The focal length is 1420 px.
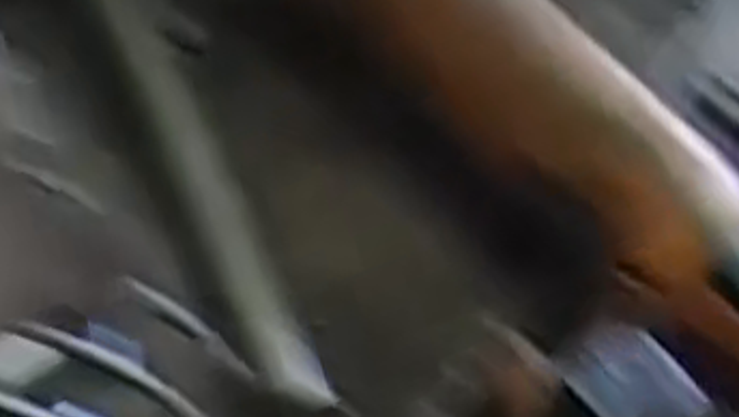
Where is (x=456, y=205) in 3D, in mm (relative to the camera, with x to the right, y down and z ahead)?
(29, -1, 492)

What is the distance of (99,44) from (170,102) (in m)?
0.042

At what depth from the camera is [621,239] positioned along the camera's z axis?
0.459 metres

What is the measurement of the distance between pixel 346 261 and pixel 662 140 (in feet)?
0.373

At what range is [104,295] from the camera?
366 millimetres

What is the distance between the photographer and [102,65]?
1.717 ft

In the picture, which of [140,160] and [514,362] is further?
[514,362]

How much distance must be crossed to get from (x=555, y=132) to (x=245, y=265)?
0.364 ft

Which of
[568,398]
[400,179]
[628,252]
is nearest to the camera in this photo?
[628,252]

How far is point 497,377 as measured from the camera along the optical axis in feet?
4.532

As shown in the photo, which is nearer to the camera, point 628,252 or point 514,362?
point 628,252

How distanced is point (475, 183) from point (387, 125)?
0.040 meters

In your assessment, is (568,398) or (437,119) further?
(568,398)

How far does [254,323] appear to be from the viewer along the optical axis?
46.6 centimetres

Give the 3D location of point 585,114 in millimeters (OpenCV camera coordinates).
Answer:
(68, -30, 462)

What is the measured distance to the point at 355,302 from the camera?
49.0cm

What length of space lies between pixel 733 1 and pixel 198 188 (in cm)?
125.8

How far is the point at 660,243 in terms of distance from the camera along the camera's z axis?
1.496ft

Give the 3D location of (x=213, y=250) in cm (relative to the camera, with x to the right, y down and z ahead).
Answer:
(-5.3, 1.4, 48.4)

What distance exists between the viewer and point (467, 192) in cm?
48.9

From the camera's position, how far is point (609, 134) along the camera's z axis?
0.459 meters

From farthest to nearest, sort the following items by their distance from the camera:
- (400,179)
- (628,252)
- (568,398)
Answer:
1. (568,398)
2. (400,179)
3. (628,252)
